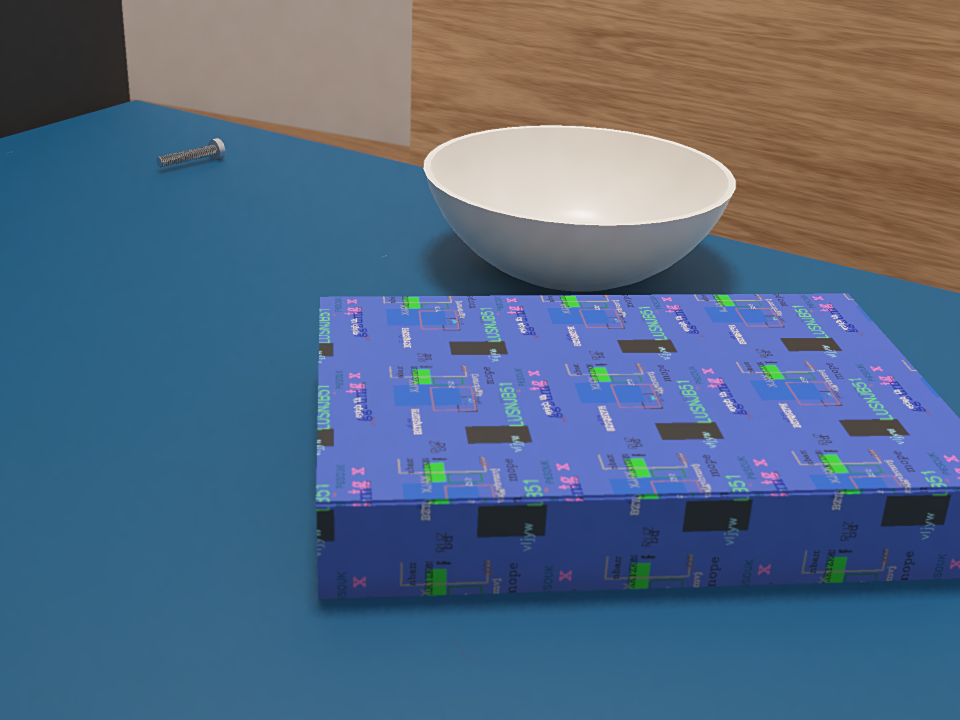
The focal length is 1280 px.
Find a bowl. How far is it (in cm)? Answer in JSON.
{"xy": [577, 192], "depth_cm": 62.9}
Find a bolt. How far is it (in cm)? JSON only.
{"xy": [194, 154], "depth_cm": 69.4}
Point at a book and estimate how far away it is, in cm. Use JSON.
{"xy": [624, 446], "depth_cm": 38.1}
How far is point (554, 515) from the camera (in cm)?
35.6
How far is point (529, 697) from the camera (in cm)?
32.8
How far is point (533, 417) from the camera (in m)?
0.394
